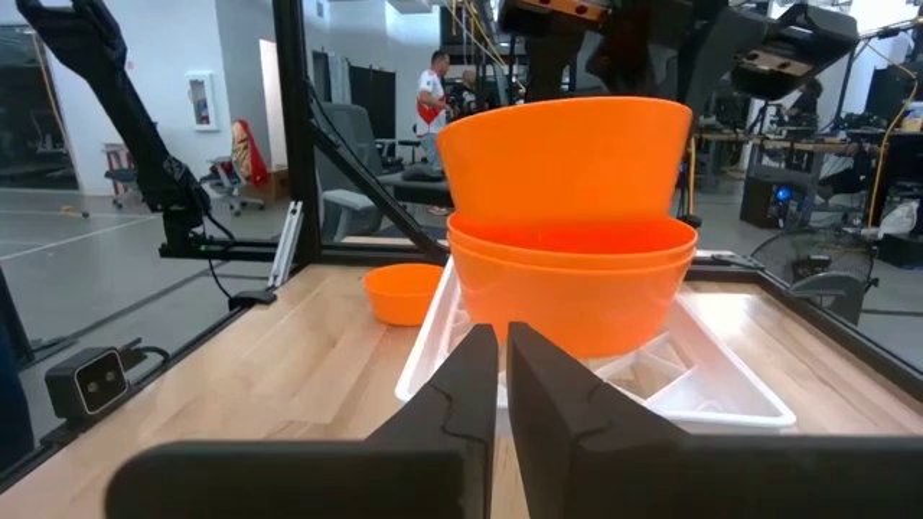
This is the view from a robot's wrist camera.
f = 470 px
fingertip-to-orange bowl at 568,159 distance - 80 mm
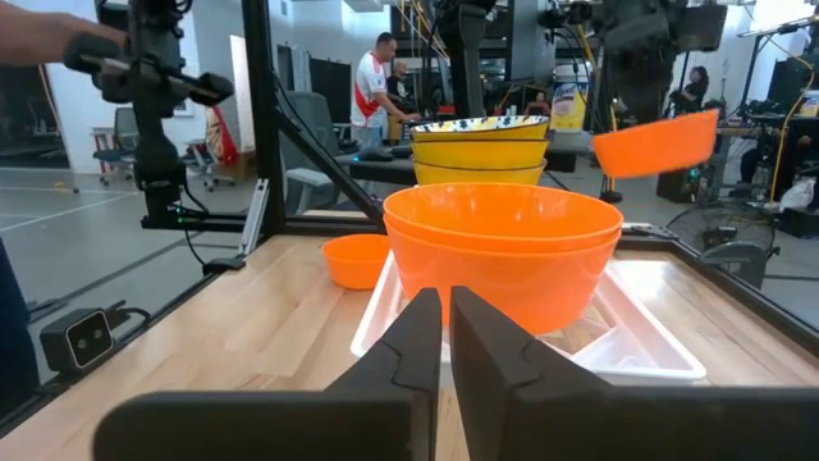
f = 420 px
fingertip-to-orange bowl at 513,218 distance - 166 mm
